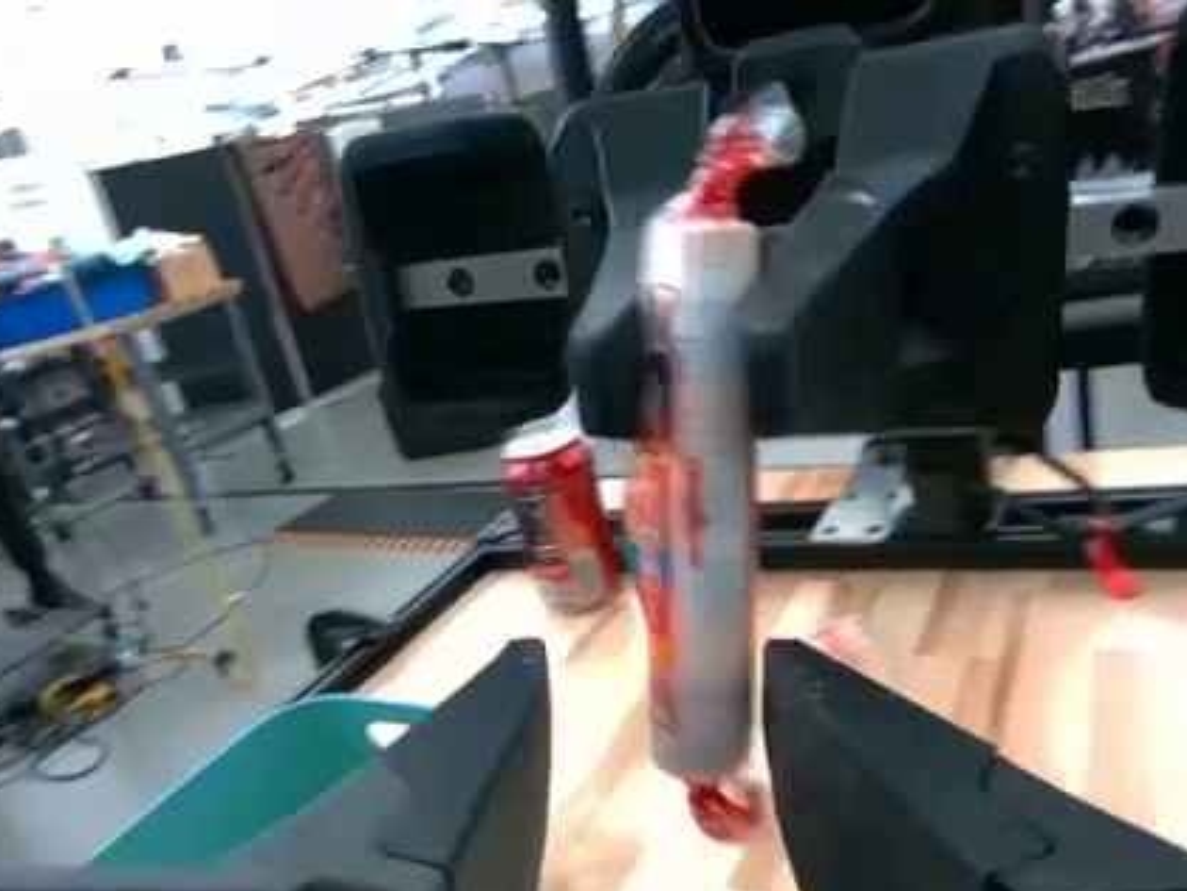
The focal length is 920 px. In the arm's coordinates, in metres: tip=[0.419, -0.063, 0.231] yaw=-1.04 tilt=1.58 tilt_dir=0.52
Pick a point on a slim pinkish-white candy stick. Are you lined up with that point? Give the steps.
Slim pinkish-white candy stick: pixel (696, 510)
Spot straight below the gripper: (660, 677)
Error right in the image: about 0.007 m
Error up in the image: about -0.006 m (as if seen from straight overhead; perspective puts the point's pixel above the landing spot)
Image right, in the arm's axes = (cos(yaw), sin(yaw)) = (cos(-1.04), sin(-1.04)) = (0.506, -0.862)
Image up, in the arm's axes = (-sin(yaw), cos(yaw)) = (0.862, 0.506)
Move = error right * image right + error up * image up = 0.007 * (0.506, -0.862) + (-0.006) * (0.862, 0.506) = (-0.002, -0.009) m
New position = tip + move = (0.419, -0.063) + (-0.002, -0.009) = (0.417, -0.072) m
Distance to move = sqrt((-0.002)^2 + (-0.009)^2) = 0.009 m
Lined up (within 0.02 m)? 0.009 < 0.02, so yes
